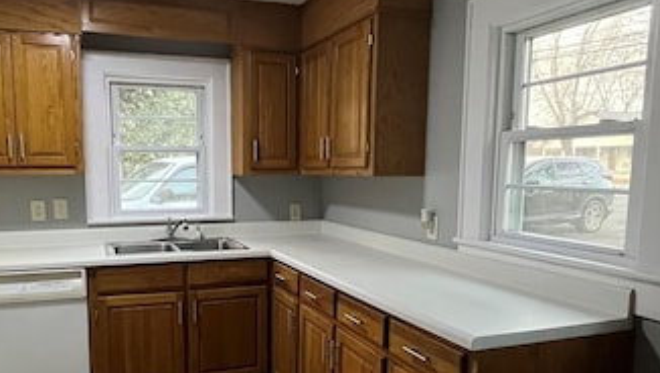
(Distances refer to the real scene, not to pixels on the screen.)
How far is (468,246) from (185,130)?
1997 millimetres

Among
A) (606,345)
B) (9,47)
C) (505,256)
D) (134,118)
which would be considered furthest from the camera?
(134,118)

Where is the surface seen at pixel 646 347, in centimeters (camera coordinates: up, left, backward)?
(-51, -97, -182)

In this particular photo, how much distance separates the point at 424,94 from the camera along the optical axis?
2.83 metres

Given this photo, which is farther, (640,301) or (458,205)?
(458,205)

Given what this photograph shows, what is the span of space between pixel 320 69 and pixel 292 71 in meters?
0.34

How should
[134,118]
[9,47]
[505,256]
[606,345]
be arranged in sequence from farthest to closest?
1. [134,118]
2. [9,47]
3. [505,256]
4. [606,345]

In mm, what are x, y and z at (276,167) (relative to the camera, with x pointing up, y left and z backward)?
(115, 367, -3576)

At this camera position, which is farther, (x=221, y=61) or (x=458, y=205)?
(x=221, y=61)

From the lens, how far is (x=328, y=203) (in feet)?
12.6

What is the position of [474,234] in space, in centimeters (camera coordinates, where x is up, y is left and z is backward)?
(-22, -62, -251)

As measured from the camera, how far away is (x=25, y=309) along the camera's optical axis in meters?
2.63

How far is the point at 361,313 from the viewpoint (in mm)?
2186

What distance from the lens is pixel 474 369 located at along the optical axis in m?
1.62

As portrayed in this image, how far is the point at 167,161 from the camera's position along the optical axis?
353 cm

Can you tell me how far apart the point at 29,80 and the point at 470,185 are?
2.37 metres

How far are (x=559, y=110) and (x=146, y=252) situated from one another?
238 cm

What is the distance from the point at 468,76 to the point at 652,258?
1.10 meters

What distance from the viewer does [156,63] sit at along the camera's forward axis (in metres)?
3.44

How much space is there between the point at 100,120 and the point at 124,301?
3.83ft

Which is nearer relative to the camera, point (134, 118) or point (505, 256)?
point (505, 256)

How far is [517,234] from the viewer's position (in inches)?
94.2

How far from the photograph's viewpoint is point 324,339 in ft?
8.21
